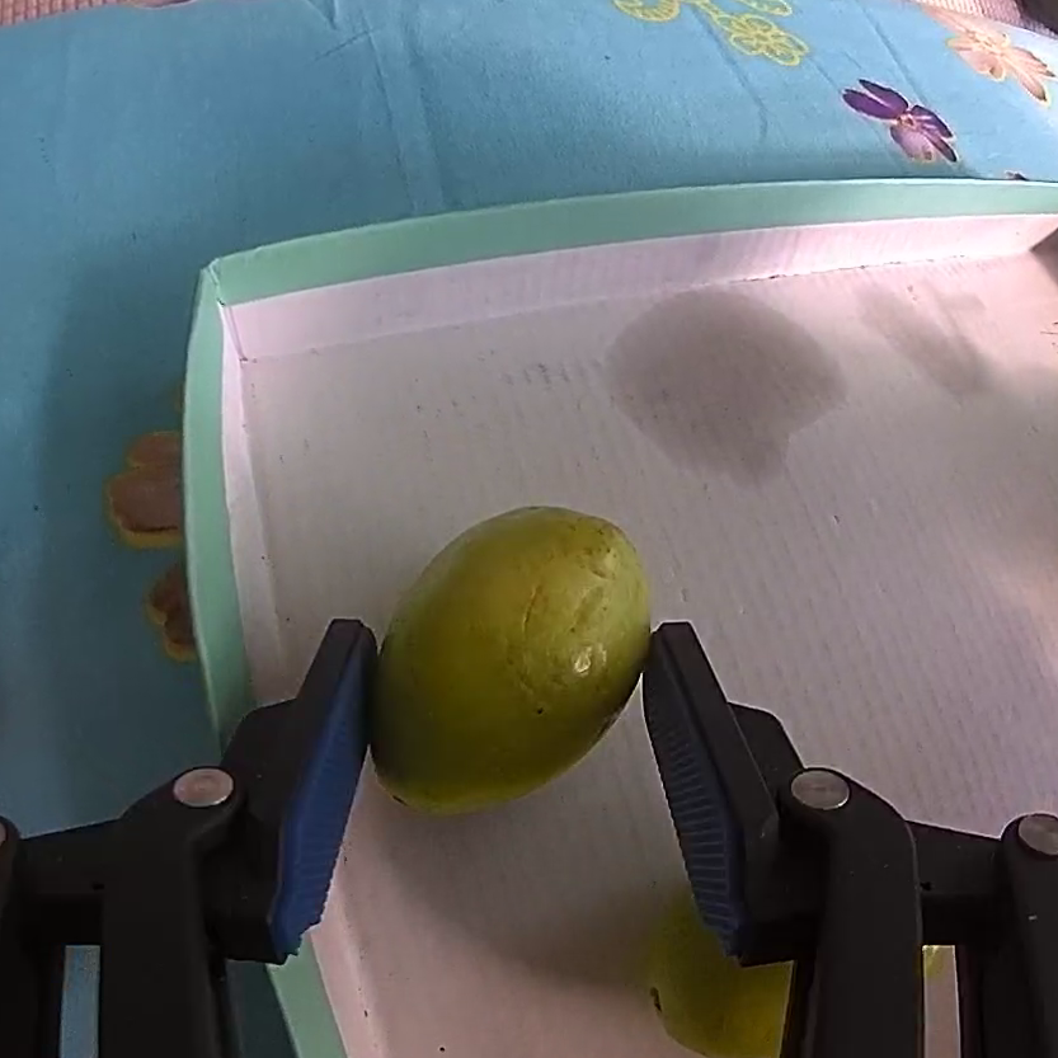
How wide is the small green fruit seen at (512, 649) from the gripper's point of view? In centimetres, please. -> 3.6 centimetres
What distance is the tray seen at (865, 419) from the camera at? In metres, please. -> 0.177 metres
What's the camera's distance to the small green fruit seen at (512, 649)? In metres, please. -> 0.102 metres
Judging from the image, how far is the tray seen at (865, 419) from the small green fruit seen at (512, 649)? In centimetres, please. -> 12.0 centimetres
